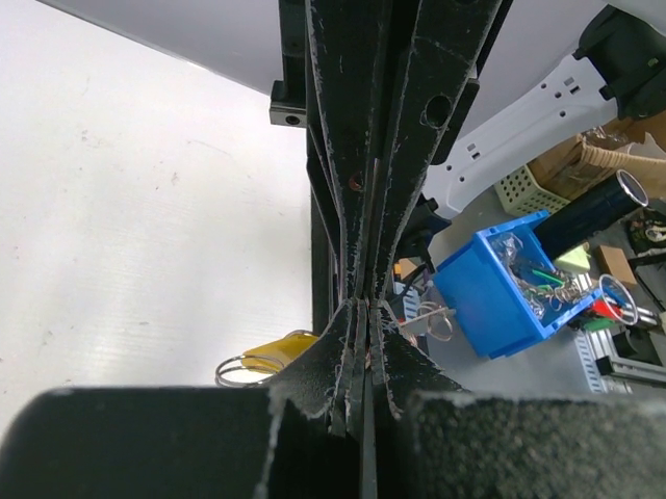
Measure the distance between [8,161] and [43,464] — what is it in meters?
0.51

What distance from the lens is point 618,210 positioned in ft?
2.19

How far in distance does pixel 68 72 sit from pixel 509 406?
2.034 feet

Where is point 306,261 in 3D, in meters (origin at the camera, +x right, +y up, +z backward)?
(-0.031, -0.015, -0.553)

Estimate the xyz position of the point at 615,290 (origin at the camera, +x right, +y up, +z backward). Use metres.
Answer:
(0.473, -0.069, -0.711)

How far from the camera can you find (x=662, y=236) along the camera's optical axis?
10.897 ft

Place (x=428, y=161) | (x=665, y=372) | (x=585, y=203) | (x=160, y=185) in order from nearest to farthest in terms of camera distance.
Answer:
(x=428, y=161) < (x=160, y=185) < (x=585, y=203) < (x=665, y=372)

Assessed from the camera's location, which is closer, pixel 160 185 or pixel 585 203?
pixel 160 185

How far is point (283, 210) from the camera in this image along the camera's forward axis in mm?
577

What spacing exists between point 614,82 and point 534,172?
15.75 inches

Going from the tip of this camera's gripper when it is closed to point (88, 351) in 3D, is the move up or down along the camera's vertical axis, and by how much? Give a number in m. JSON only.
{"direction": "down", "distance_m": 0.066}

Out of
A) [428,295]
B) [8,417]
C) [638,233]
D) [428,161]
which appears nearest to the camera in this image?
[428,161]

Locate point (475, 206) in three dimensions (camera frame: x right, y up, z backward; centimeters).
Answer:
(25.8, 7.8, -80.0)

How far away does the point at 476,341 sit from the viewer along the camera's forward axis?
607 mm

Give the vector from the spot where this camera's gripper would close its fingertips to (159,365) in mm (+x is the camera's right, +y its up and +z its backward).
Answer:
(-164, -83, -264)

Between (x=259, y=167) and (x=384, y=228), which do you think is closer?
(x=384, y=228)

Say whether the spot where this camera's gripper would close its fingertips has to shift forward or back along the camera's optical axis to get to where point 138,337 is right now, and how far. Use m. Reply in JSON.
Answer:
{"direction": "forward", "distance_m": 0.268}

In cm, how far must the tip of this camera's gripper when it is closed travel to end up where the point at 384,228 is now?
2.7

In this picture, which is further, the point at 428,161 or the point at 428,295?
the point at 428,295

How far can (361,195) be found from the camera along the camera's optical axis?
0.15 metres

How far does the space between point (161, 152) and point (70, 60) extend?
146 millimetres

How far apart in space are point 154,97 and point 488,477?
0.62 metres

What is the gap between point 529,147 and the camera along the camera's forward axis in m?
0.44

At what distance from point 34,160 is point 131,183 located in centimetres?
8.5

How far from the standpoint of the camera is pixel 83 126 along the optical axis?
19.76 inches

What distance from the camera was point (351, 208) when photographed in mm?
149

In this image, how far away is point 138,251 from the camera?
0.46 m
